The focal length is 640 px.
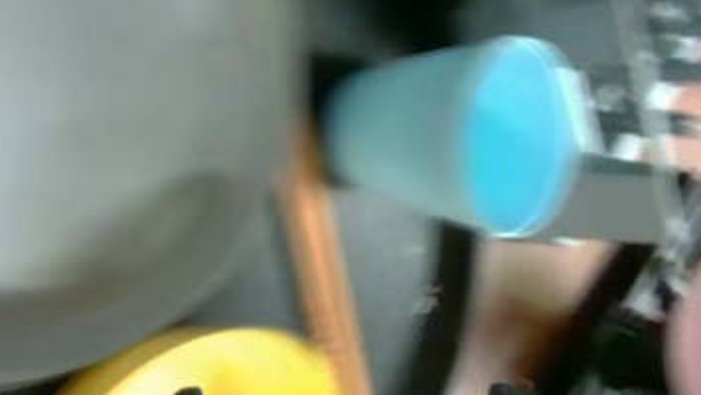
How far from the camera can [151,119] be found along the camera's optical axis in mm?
232

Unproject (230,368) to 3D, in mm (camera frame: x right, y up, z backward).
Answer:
(-47, -66, -248)

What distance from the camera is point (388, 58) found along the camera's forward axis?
311mm

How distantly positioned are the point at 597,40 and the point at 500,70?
0.164 ft

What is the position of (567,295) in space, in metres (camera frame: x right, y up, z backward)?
(0.157, -0.071, -0.464)

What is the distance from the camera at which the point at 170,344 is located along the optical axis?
208mm

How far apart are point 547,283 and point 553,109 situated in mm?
207

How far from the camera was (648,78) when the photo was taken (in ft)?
0.930

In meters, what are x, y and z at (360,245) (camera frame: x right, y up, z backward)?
(0.005, -0.023, -0.313)

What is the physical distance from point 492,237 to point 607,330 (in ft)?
0.492

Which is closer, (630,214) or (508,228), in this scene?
(508,228)

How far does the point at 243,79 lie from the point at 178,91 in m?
0.026

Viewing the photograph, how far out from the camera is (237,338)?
21.8cm

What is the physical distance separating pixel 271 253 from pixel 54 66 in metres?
0.115

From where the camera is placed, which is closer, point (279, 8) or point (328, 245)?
point (279, 8)

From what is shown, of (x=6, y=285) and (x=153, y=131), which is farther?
(x=153, y=131)

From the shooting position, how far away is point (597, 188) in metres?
0.337

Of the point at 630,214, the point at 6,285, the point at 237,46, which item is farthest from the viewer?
the point at 630,214

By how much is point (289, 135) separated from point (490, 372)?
0.781 feet

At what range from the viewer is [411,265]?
0.340 m

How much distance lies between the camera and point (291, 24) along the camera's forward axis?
0.270 meters

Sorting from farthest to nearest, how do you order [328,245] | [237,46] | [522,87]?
[328,245] → [522,87] → [237,46]

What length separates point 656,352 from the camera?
17.92 inches
